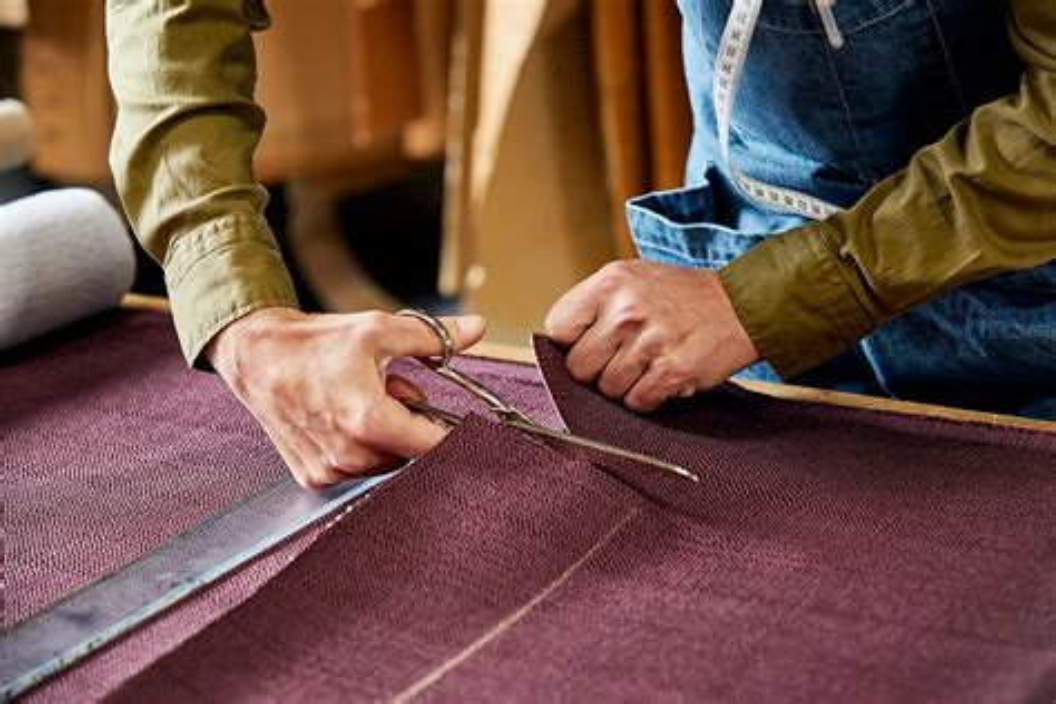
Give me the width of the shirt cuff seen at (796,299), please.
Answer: 8 cm
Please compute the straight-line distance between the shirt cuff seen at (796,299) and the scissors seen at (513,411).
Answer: 19 cm
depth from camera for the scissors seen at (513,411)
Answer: 157 cm
